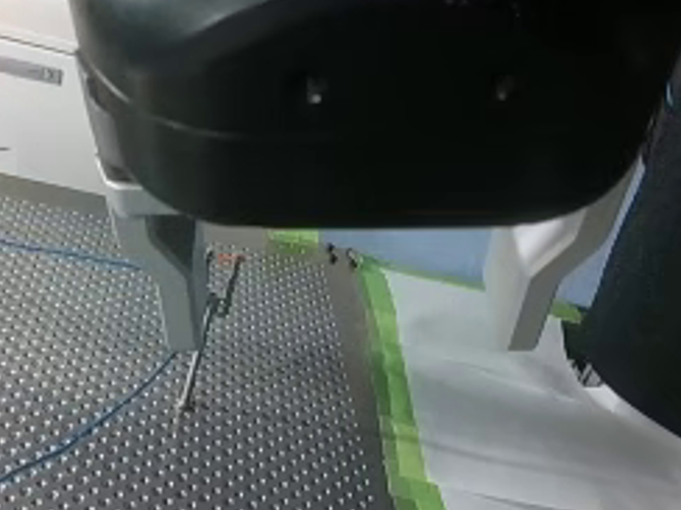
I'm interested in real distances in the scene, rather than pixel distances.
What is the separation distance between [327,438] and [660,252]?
1.702 feet

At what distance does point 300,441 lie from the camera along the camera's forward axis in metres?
0.785

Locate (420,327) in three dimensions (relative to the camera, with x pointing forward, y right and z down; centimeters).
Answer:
(105.6, 9.8, 9.0)

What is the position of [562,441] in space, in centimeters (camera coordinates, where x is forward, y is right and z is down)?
(94.1, 24.3, 20.6)

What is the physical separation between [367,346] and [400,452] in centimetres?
17.8

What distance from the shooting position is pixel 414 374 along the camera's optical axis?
3.137 ft

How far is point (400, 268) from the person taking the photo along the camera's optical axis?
3.877 ft

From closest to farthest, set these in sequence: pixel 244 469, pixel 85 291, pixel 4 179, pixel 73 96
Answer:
pixel 244 469 < pixel 85 291 < pixel 4 179 < pixel 73 96

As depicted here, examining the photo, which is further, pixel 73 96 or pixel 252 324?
pixel 73 96

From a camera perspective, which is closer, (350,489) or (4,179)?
(350,489)

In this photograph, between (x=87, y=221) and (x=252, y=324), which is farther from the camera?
(x=87, y=221)

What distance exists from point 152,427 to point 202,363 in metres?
0.118

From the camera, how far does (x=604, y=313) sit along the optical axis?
115.4 cm

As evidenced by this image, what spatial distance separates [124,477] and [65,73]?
3.209ft

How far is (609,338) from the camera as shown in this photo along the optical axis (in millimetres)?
1127

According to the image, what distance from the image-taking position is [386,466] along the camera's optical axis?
31.22 inches

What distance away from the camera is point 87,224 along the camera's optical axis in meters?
1.017

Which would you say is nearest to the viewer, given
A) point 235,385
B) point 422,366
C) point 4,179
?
point 235,385

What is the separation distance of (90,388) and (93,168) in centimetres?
86.5

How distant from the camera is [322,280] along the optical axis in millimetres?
1078

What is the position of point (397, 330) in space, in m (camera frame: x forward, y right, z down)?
(1.025, 0.069, 0.091)

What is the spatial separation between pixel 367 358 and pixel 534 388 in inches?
8.69

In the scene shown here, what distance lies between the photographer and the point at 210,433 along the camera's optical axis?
757 mm
